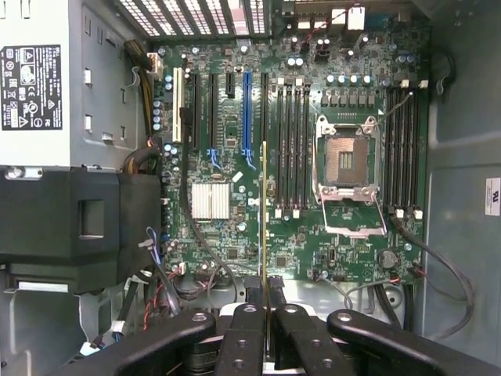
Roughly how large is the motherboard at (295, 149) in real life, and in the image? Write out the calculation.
True span ≈ 30.4 cm
Edge pixels: (164, 147), (425, 152)
Apparent span = √((425 - 164)² + (152 - 147)²) = 261 px
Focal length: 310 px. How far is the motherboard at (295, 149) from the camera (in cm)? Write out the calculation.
Depth = focal length · true span / apparent span = 310 · 30.4 / 261 = 36.1 cm
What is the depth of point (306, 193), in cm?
36.2
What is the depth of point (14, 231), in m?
0.24
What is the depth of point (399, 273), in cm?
36.0
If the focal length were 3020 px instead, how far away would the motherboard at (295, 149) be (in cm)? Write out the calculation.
Depth = focal length · true span / apparent span = 3020 · 30.4 / 261 = 351.8 cm
